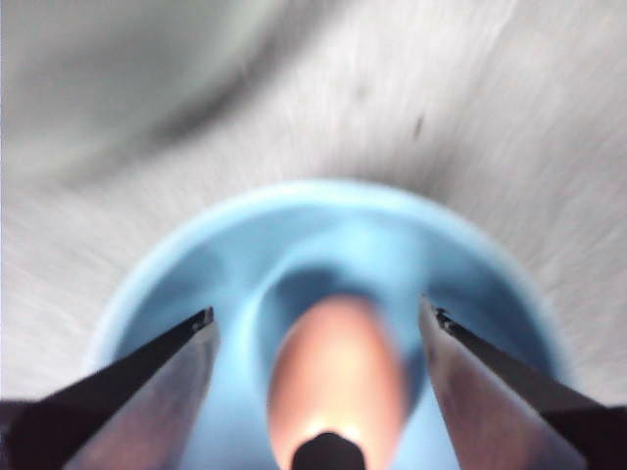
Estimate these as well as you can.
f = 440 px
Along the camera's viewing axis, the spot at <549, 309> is 158 mm out.
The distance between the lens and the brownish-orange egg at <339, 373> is 125 mm.
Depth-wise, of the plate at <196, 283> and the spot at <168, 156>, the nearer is the plate at <196, 283>.
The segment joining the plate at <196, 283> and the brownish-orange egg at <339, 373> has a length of 48 mm.
